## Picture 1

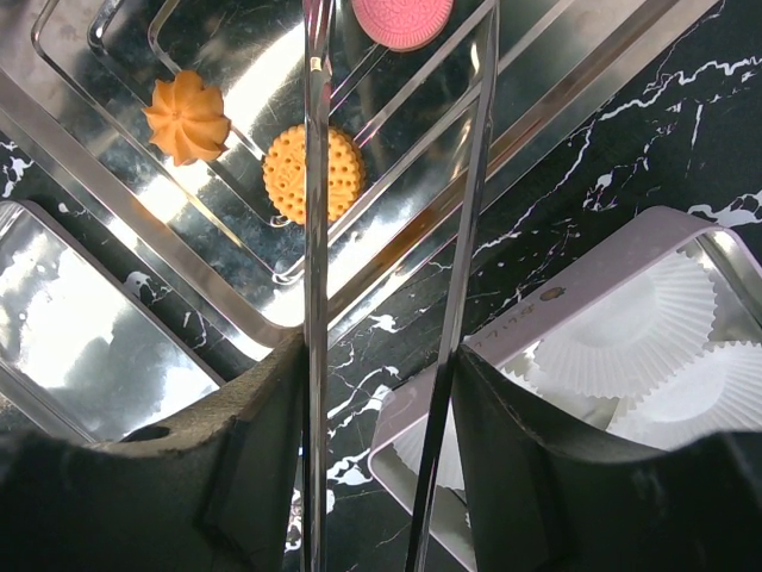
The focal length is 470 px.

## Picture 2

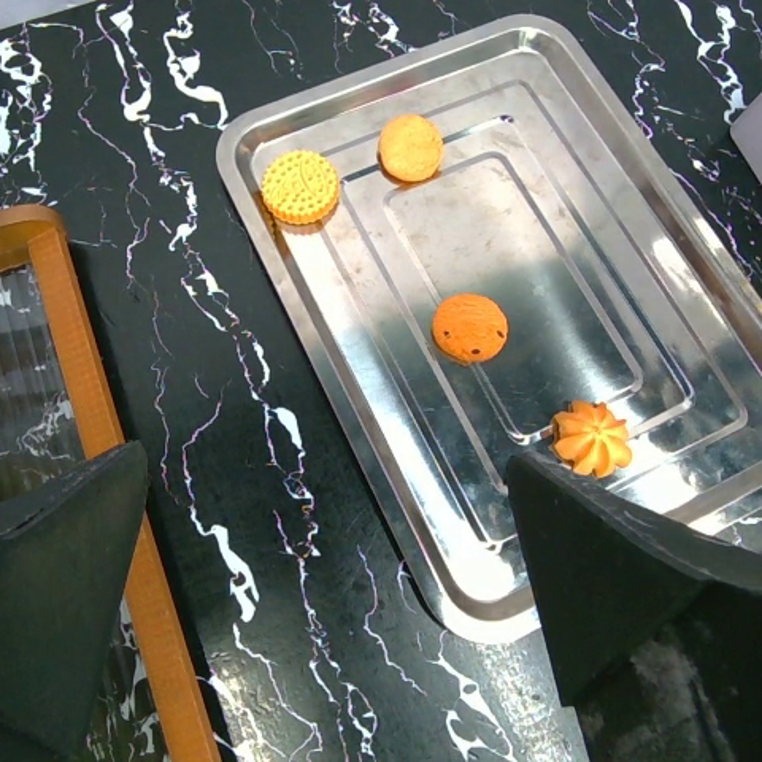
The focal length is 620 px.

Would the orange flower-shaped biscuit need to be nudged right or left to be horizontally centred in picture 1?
right
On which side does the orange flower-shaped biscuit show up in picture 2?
right
